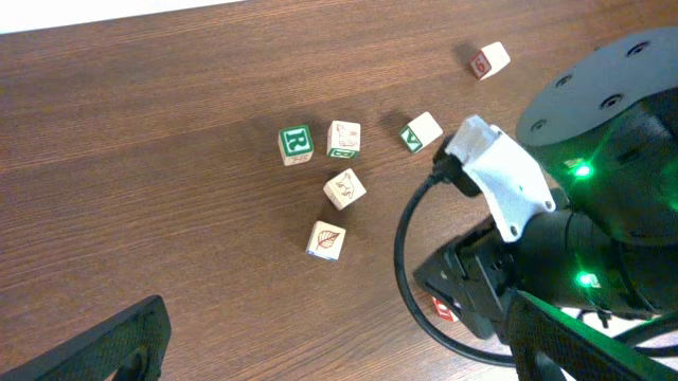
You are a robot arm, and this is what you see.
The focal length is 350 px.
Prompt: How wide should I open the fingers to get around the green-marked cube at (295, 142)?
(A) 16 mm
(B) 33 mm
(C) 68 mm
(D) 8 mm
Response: (B)

